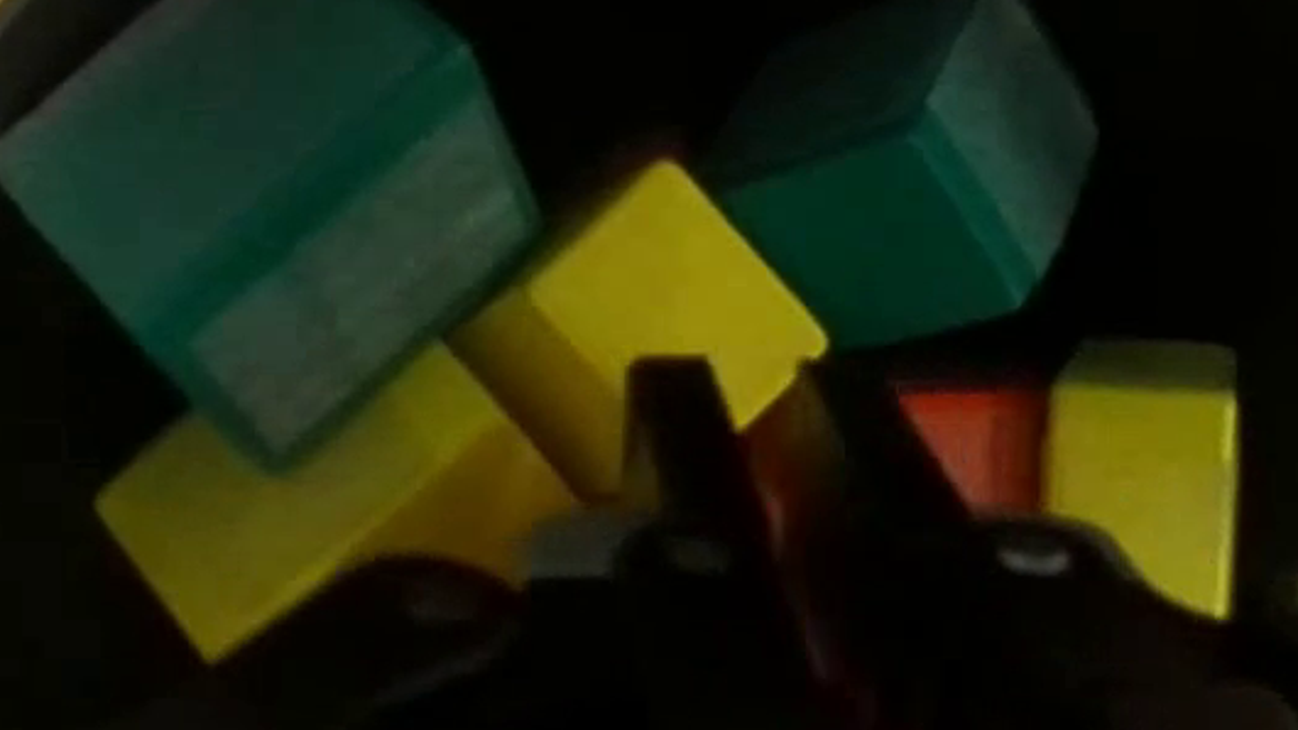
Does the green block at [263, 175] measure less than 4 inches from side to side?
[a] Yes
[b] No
[a] Yes
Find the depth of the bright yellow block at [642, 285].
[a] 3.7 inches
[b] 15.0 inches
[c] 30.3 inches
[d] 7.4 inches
[d] 7.4 inches
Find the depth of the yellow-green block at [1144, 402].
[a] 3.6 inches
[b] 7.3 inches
[b] 7.3 inches
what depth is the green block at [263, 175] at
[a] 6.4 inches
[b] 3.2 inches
[a] 6.4 inches
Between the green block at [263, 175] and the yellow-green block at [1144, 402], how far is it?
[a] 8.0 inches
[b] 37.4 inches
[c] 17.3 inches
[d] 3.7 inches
[d] 3.7 inches
